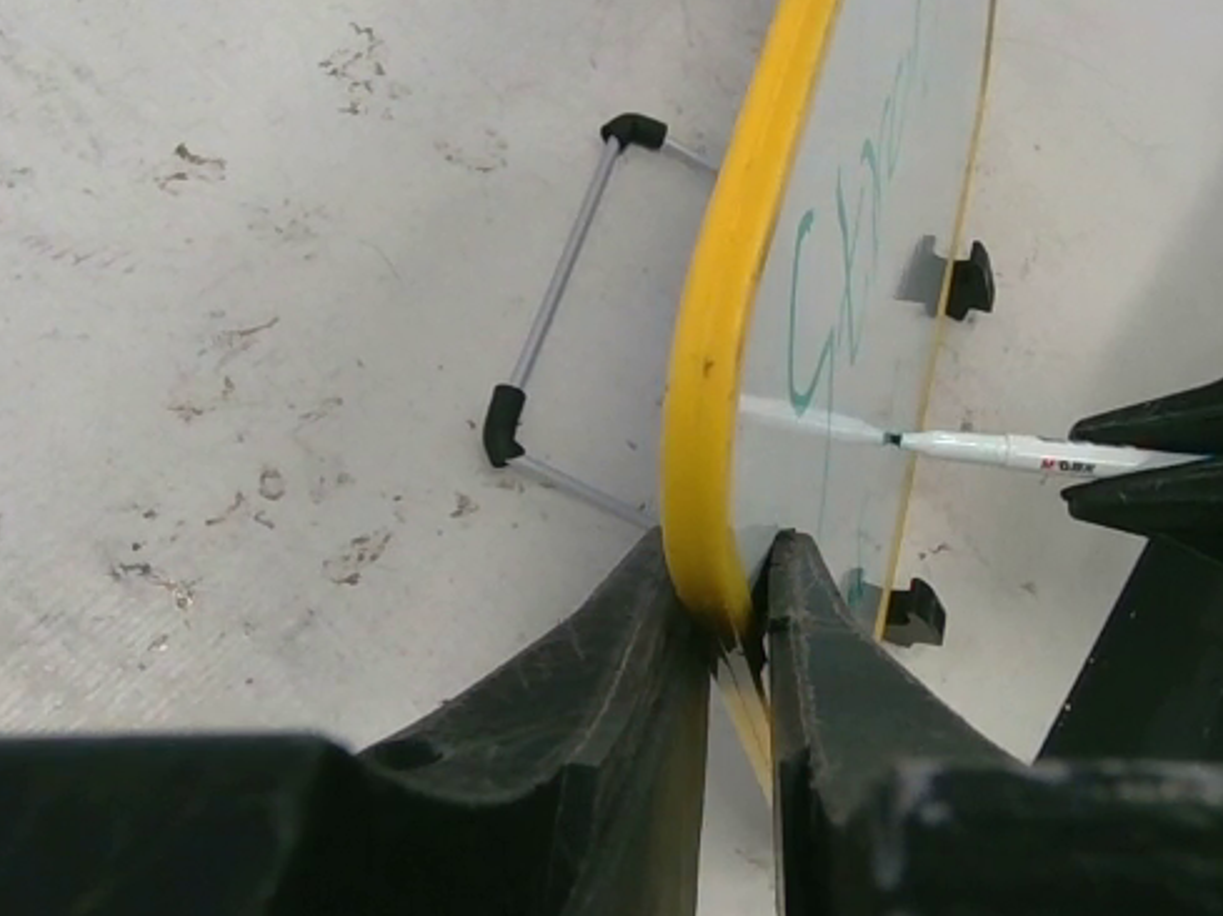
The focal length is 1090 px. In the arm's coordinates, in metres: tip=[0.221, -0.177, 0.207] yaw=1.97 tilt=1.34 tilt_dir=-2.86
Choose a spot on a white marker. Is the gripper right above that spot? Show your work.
White marker: pixel (1021, 454)
Going straight down, the gripper lands at: (430, 735)
Offset right in the image ≈ 0.126 m
Offset up in the image ≈ 0.070 m
Image right, in the arm's axes = (cos(yaw), sin(yaw)) = (cos(1.97), sin(1.97)) = (-0.389, 0.921)
Image up, in the arm's axes = (-sin(yaw), cos(yaw)) = (-0.921, -0.389)
Move = offset right × image right + offset up × image up = 0.126 × (-0.389, 0.921) + 0.070 × (-0.921, -0.389) = (-0.113, 0.089) m
Target = tip + move = (0.221, -0.177) + (-0.113, 0.089) = (0.108, -0.088) m
Distance to move = √((-0.113)² + 0.089²) = 0.144 m
Lined up (within 0.02 m)? 0.144 ≥ 0.02, so no
